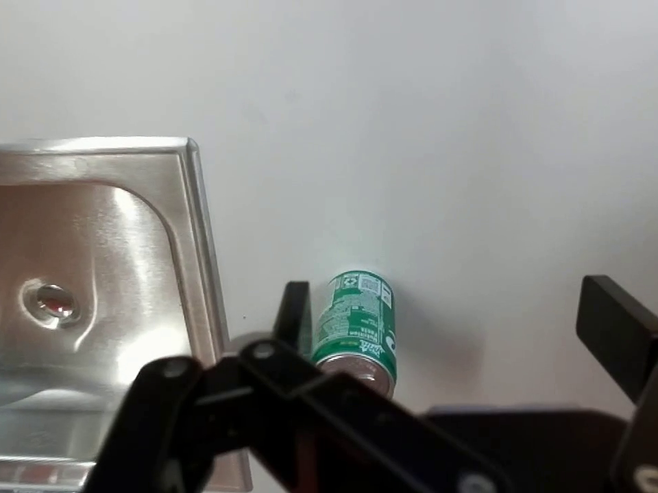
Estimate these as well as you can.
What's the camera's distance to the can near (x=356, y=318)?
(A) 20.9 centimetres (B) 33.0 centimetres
B
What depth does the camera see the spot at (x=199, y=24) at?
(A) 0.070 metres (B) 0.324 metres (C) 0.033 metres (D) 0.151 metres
B
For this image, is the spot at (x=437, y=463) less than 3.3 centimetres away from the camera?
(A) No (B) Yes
A
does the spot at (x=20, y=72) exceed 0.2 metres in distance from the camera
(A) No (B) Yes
B
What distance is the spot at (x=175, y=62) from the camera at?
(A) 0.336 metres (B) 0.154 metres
A
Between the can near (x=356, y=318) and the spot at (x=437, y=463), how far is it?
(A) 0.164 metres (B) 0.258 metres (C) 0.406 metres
B
